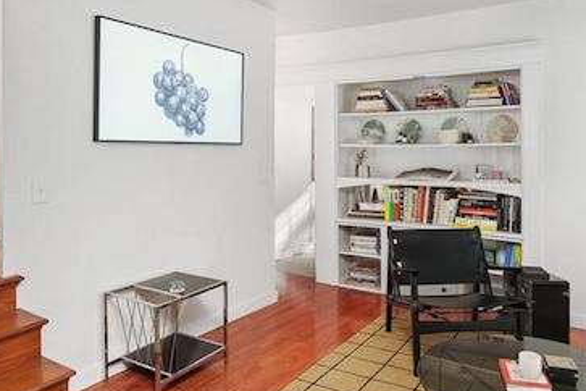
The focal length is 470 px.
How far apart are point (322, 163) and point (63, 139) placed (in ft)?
8.24

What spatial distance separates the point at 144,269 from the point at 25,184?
90 cm

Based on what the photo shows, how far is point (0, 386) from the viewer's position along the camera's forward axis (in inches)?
79.2

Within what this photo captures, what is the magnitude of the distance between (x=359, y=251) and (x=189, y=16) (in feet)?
8.33

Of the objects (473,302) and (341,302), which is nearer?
(473,302)

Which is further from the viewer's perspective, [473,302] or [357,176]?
[357,176]

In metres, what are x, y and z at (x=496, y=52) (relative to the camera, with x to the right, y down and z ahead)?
(1.59, -1.12, 3.59)

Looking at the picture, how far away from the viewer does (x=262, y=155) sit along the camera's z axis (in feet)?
12.6

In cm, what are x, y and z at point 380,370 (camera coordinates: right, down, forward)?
(50, 100, 280)

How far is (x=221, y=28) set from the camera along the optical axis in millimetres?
3399

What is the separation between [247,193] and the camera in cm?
375

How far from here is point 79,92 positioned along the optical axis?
2553 mm

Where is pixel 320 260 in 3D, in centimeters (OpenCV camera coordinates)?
(27, 62, 462)

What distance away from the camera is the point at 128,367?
2.90 m

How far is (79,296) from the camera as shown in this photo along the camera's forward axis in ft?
8.62

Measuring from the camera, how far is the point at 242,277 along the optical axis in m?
3.76

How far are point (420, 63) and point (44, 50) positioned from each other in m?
2.85

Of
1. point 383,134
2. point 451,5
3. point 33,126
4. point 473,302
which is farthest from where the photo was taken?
point 383,134

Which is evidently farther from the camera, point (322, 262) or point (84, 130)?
point (322, 262)

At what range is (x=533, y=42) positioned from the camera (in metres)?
3.43

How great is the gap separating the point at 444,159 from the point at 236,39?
6.86ft

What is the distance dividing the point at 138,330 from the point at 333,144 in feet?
7.76

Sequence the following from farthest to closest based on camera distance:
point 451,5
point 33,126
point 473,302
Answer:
1. point 451,5
2. point 473,302
3. point 33,126
